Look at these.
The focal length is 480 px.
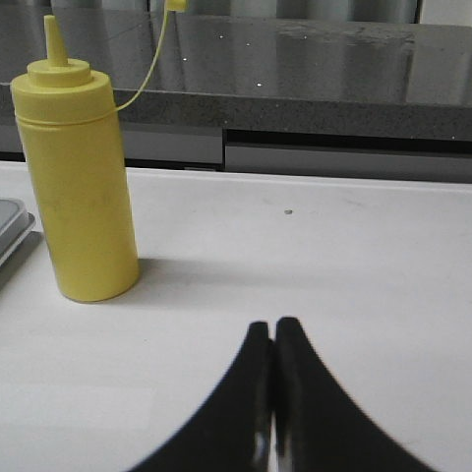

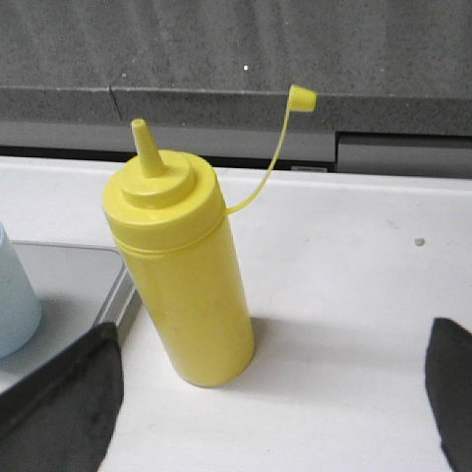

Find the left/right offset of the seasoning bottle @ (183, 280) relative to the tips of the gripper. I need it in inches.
2.0 inches left

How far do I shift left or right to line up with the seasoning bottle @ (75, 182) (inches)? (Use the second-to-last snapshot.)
5.2 inches left

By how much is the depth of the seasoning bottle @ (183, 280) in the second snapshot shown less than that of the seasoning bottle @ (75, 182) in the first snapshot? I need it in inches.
2.4 inches

